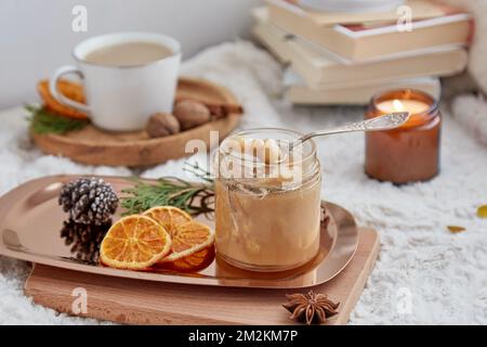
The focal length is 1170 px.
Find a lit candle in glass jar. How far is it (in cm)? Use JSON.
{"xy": [405, 140], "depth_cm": 95.9}
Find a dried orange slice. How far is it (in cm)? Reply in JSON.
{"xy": [134, 243], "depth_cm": 83.5}
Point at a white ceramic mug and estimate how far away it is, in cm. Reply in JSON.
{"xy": [122, 82], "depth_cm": 103.0}
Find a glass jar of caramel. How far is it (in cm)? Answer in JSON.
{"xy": [266, 201], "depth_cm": 80.4}
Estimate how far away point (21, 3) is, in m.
1.112
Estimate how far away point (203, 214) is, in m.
0.899
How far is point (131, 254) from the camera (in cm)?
83.0
